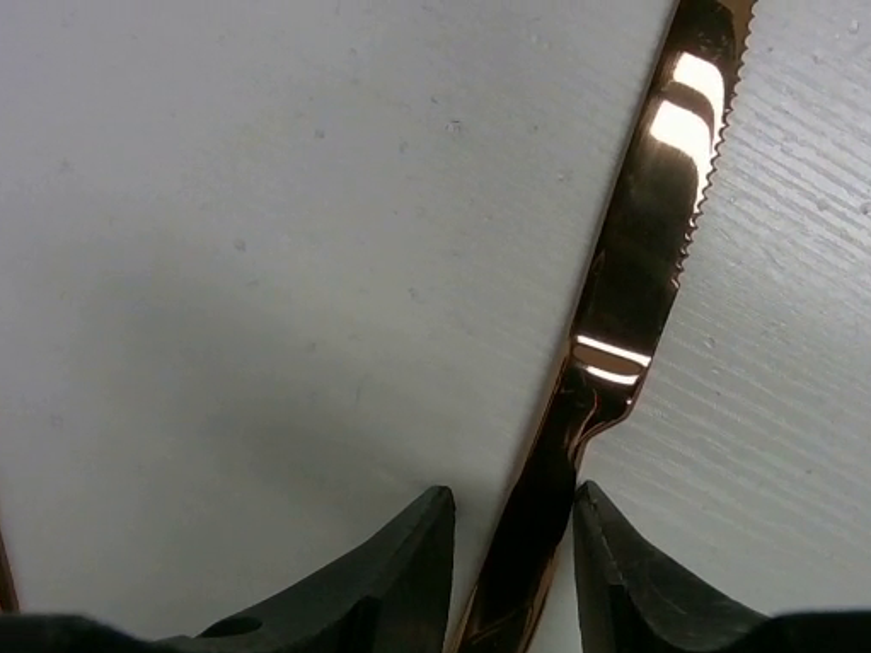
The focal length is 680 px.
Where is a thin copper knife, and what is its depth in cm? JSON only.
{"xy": [641, 248], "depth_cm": 13.8}
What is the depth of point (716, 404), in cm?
14.5
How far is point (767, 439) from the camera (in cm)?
14.7
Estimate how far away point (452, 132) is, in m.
0.134
